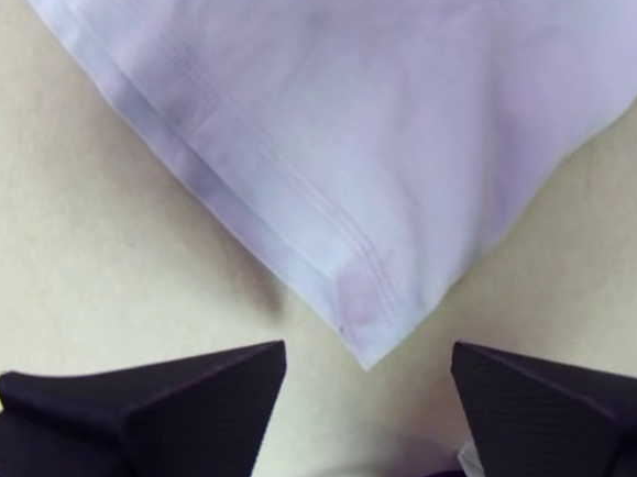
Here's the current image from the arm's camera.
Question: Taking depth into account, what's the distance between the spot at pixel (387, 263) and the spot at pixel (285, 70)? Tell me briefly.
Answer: Close to 2.8 inches.

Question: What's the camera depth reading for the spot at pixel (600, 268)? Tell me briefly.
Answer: 5.4 inches or so.

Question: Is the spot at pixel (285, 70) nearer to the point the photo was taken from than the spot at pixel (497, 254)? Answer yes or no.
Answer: yes

